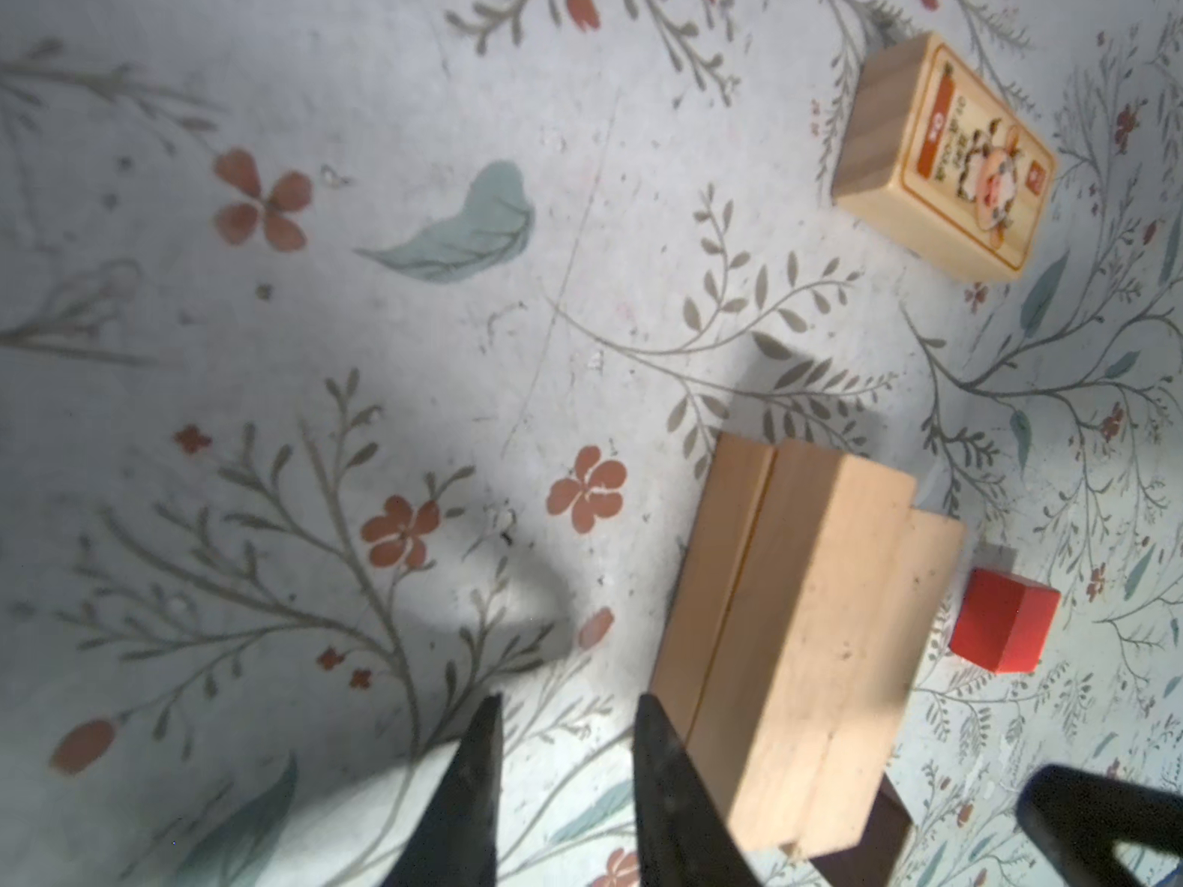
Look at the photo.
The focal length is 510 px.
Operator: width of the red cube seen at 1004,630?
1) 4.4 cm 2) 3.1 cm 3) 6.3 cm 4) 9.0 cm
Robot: 2
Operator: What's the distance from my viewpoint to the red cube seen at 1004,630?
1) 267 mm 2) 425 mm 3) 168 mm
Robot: 3
